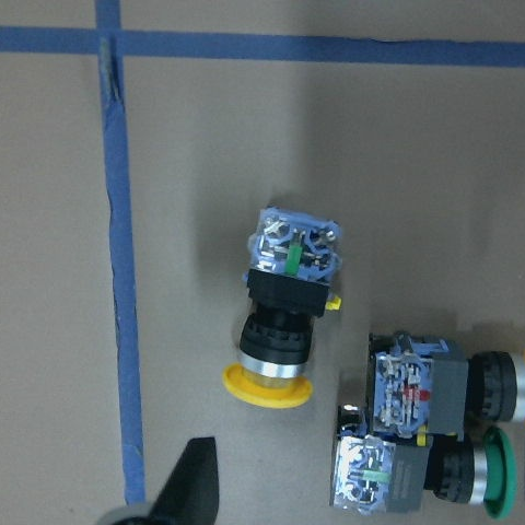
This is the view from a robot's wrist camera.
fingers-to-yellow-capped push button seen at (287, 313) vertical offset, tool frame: Up 33mm.
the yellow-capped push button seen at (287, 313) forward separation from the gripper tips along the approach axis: 48mm.
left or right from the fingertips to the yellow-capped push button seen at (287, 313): Left.
